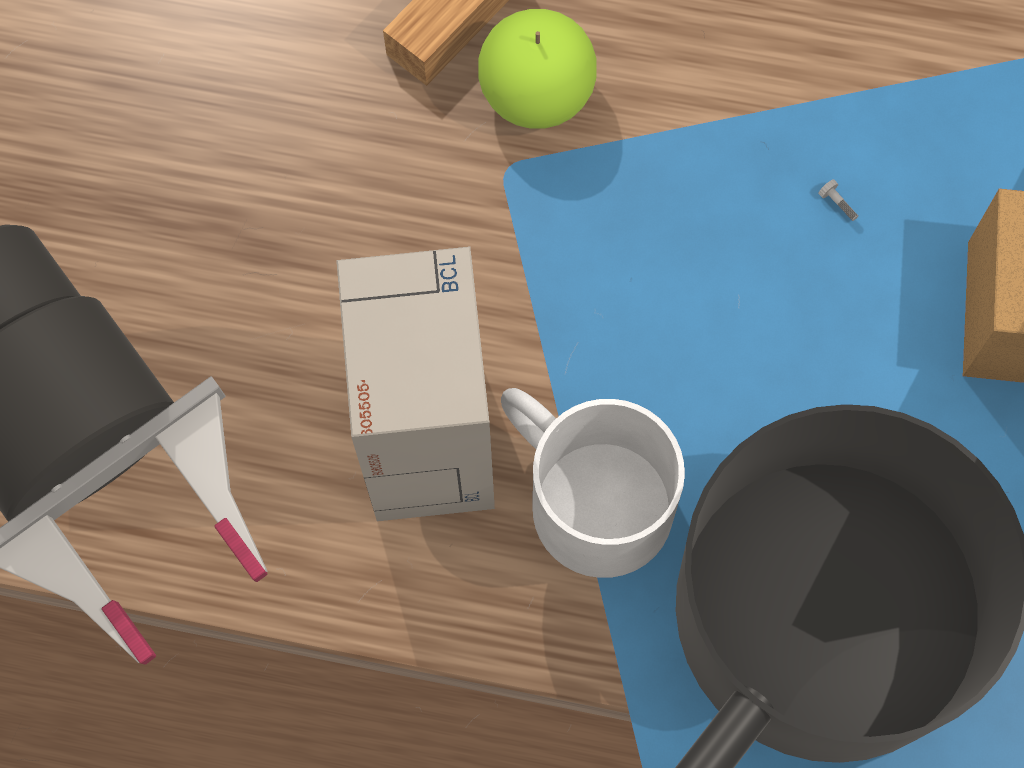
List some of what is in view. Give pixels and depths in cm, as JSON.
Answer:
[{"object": "box", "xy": [416, 382], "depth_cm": 89.4}, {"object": "pot", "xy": [846, 587], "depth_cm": 102.1}]

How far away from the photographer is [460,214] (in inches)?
43.17

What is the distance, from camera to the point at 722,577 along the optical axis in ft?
3.358

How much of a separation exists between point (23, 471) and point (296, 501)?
0.991ft

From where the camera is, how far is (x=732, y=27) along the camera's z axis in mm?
1133

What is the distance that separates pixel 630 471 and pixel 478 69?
9.73 inches

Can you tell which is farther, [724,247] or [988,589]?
[724,247]

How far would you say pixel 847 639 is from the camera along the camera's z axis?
1012 millimetres

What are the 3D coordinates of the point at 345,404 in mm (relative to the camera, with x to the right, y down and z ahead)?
(-93, 11, 1060)

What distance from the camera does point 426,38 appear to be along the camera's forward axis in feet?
3.607

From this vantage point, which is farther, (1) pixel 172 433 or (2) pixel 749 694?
(2) pixel 749 694

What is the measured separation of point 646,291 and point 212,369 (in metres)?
0.250

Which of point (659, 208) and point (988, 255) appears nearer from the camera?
point (988, 255)

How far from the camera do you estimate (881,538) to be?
103.0 centimetres

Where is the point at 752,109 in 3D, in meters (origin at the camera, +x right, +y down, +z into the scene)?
(0.142, -0.162, 1.116)

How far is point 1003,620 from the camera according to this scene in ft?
3.146

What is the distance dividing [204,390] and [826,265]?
1.427 feet

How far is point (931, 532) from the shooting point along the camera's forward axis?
1031 mm
